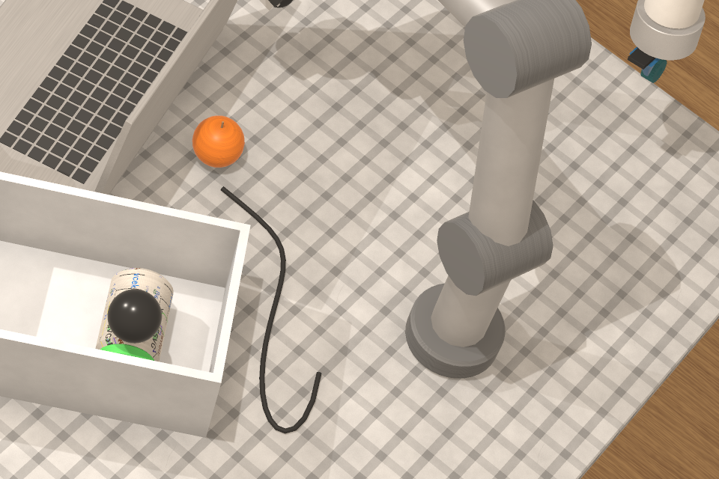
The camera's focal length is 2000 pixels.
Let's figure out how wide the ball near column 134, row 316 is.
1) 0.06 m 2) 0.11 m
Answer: 1
